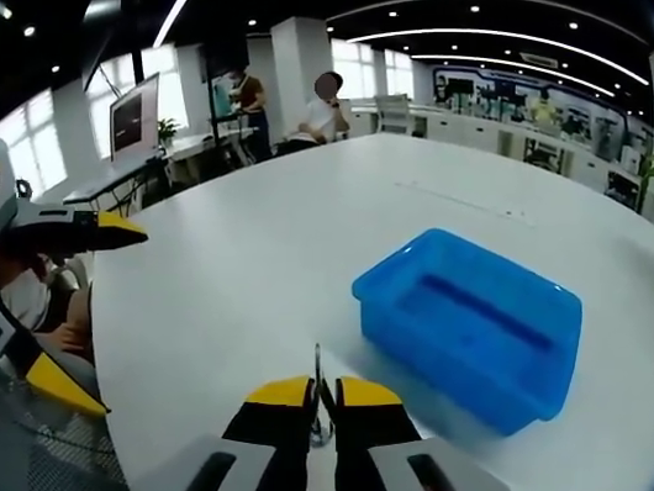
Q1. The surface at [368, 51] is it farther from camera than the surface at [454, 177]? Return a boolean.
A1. true

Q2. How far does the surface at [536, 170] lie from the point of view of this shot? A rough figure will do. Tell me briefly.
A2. About 62 cm.

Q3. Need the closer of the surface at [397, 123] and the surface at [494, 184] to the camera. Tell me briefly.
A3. The surface at [494, 184], by the look of it.

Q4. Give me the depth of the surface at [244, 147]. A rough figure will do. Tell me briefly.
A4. About 210 cm from the camera.

